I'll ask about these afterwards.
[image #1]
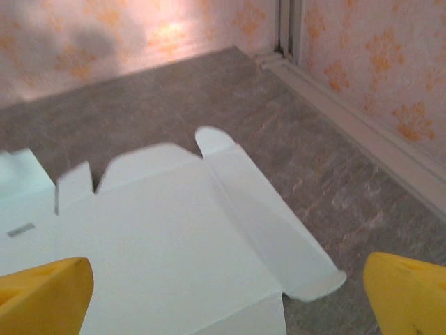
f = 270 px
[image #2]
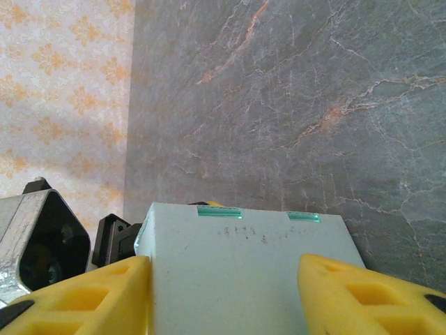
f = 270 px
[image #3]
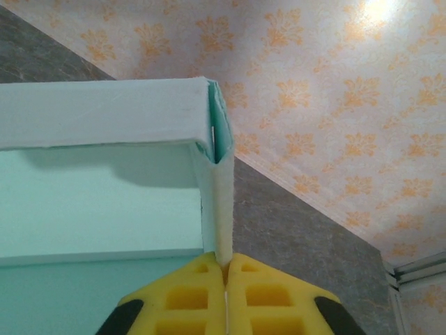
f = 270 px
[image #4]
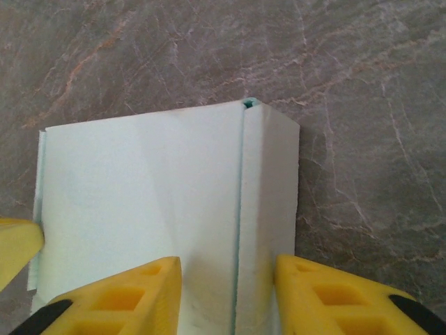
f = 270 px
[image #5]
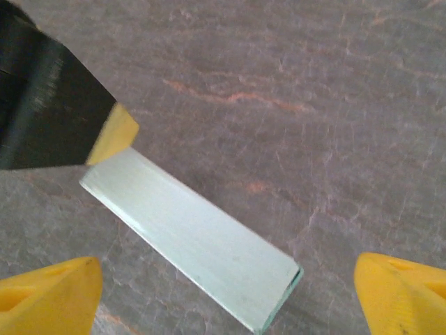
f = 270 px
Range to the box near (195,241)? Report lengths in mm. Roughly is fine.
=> 155
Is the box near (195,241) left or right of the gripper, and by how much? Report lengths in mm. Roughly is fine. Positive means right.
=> -18
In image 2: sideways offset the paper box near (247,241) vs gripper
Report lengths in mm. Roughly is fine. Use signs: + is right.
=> 8
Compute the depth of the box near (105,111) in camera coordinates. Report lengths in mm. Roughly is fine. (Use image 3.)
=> 75
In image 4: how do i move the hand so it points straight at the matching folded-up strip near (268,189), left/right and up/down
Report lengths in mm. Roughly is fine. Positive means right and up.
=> (15, 23)
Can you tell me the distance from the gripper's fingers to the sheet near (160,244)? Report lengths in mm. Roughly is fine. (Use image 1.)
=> 125
